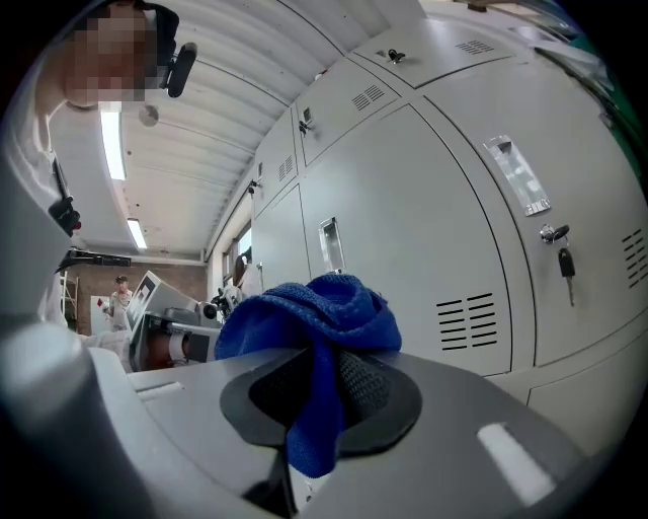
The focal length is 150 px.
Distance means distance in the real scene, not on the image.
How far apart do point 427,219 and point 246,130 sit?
6.592 feet

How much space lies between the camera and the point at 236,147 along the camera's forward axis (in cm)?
142.6

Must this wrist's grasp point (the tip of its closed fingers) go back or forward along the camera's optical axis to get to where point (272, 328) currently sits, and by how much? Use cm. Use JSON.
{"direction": "back", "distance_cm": 2.0}

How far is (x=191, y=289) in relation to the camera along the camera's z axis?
11.361ft

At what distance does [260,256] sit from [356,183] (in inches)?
14.15

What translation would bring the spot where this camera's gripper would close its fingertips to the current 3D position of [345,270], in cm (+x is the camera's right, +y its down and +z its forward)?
(4.4, -3.7, 14.2)

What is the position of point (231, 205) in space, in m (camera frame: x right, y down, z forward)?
(-1.463, -0.879, 2.140)

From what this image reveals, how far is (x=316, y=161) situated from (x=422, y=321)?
372mm

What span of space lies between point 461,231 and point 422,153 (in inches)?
4.86

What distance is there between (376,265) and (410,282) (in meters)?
0.054

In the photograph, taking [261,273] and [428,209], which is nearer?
[428,209]

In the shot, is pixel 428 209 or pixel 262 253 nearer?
pixel 428 209

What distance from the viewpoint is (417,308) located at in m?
0.169

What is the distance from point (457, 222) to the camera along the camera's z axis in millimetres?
143

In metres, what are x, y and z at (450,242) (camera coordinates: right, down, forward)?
(0.149, -0.021, 0.149)

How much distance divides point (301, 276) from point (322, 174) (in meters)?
0.223

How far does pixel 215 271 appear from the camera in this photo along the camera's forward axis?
328.1 cm

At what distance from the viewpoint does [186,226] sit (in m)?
2.501

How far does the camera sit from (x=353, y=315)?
0.080 metres

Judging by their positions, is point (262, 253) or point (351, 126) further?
point (262, 253)

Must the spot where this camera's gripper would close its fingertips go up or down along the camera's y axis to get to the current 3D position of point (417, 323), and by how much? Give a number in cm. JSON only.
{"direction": "down", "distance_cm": 2.7}

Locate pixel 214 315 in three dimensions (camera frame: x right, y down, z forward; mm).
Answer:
(-131, 66, 155)

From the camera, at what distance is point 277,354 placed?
0.076 meters

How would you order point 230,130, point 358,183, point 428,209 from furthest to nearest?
1. point 230,130
2. point 358,183
3. point 428,209

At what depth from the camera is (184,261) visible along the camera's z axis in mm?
3307

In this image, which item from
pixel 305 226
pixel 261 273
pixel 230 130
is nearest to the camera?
pixel 305 226

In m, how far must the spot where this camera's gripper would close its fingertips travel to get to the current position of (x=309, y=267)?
0.207
